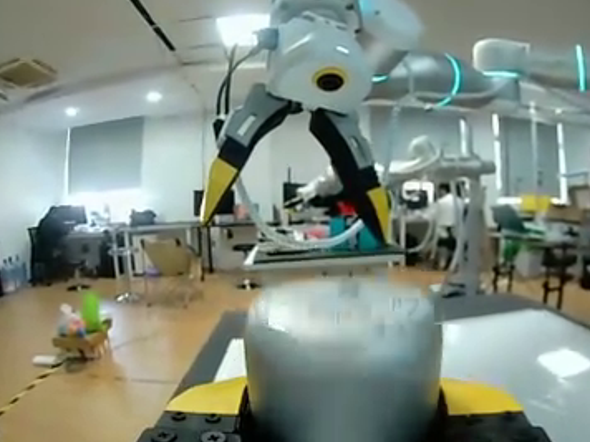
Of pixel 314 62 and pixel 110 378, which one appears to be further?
pixel 110 378

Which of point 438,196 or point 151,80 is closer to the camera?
point 151,80

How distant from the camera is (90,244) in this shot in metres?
4.558

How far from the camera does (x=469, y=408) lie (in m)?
0.074

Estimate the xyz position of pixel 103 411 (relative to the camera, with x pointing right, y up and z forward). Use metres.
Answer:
(-1.055, -0.971, 1.455)

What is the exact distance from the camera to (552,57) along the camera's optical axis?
1.708ft

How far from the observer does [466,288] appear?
216.1 cm

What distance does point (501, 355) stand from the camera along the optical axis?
0.412m

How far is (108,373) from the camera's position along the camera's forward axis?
1.888m

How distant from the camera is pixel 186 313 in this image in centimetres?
315.9

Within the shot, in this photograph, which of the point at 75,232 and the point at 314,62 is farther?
the point at 75,232

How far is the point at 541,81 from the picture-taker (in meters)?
0.571

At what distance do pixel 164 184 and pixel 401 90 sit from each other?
4.885 m

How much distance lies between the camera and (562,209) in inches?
131.65

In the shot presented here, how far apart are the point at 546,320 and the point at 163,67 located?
416.8 cm

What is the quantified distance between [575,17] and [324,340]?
3.494m

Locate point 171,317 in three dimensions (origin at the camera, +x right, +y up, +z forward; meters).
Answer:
(-1.182, -0.881, 3.080)

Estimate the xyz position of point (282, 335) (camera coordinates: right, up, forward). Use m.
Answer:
(-0.003, -0.022, 0.067)

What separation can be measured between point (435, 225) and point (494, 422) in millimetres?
4414

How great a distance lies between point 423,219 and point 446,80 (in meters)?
4.254

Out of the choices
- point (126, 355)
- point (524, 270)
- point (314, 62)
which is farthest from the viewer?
point (524, 270)

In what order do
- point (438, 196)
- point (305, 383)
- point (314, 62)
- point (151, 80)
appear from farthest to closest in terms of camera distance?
point (438, 196) > point (151, 80) > point (314, 62) > point (305, 383)

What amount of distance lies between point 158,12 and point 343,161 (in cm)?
299.1
